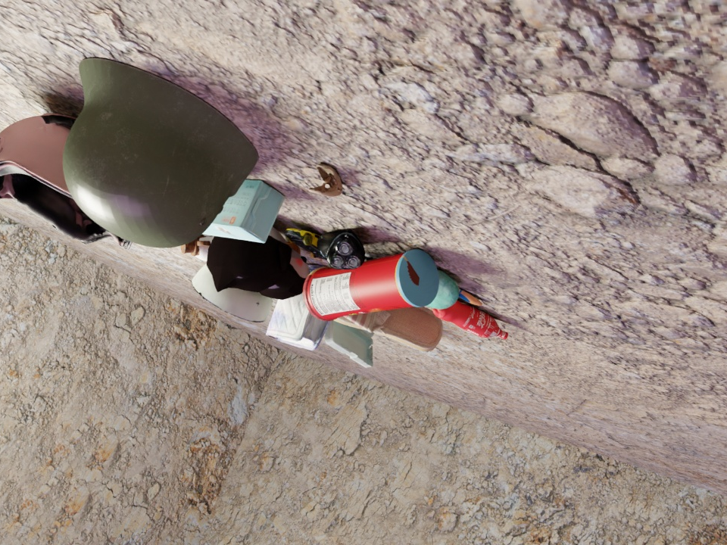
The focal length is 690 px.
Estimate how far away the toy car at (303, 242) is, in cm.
111.8
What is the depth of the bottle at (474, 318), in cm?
118.1
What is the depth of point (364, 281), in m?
0.995
